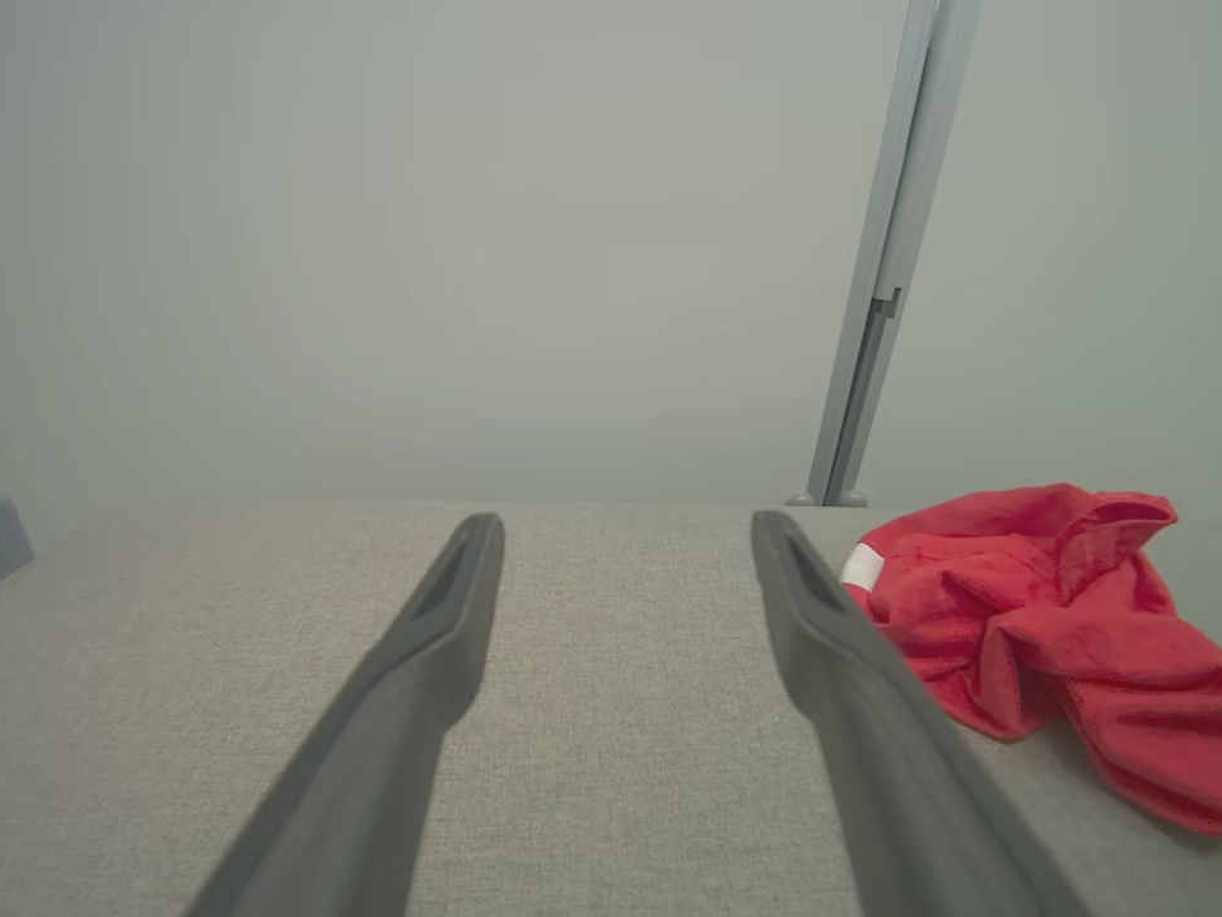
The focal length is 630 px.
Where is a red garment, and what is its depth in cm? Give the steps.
Position in the image: (1008, 583)
Endpoints: (1042, 724), (1150, 495)
Size in pixels = √((1150 − 1042)² + (724 − 495)²) = 253 px
Real size ≈ 11.5 cm
Depth = focal length × real size ÷ size in pixels = 630 × 11.5 ÷ 253 = 28.6 cm
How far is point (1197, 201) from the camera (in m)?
0.691
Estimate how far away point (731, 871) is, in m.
0.209
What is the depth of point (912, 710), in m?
0.066
